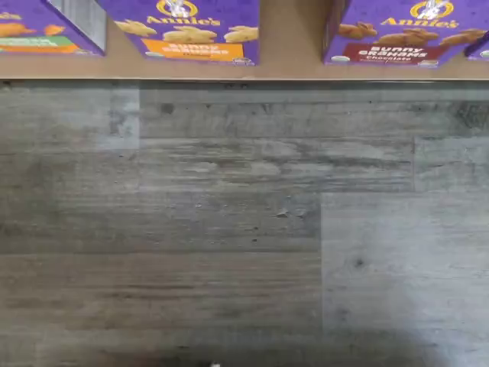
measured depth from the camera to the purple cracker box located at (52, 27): 458 mm
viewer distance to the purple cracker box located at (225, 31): 441 mm
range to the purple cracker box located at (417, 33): 441 mm
